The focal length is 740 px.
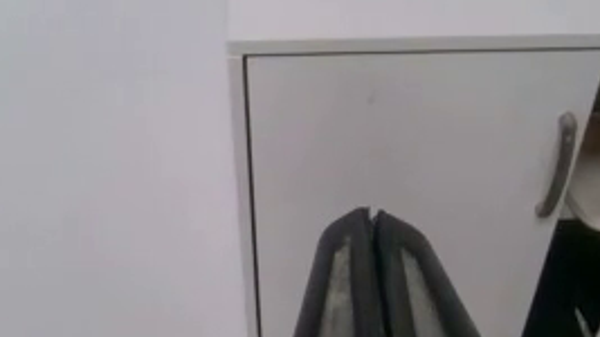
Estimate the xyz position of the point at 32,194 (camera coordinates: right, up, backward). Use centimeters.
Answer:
(-32.9, -3.3, -91.2)

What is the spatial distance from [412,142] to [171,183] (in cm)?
44.7

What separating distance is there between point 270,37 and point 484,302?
1.076 feet

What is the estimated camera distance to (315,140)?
52.7 centimetres

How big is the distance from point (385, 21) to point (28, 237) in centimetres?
63.4

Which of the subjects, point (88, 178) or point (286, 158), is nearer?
point (286, 158)

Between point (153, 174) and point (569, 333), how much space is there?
0.541 metres

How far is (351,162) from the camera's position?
1.784 ft

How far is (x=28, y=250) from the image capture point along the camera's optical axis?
3.170 feet

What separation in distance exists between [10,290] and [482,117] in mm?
741

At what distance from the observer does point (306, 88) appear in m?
0.501

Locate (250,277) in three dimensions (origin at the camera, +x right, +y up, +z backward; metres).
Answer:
(-0.040, -0.089, -0.588)

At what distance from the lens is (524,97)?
531 millimetres

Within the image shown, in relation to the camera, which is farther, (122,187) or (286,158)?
(122,187)

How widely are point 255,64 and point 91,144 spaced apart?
0.447m

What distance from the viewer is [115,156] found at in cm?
88.6

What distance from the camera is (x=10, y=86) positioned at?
827 millimetres

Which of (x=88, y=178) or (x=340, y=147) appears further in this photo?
(x=88, y=178)

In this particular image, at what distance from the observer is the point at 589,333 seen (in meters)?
0.857

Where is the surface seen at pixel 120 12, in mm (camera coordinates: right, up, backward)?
(-185, 159, -788)

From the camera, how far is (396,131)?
0.533 meters
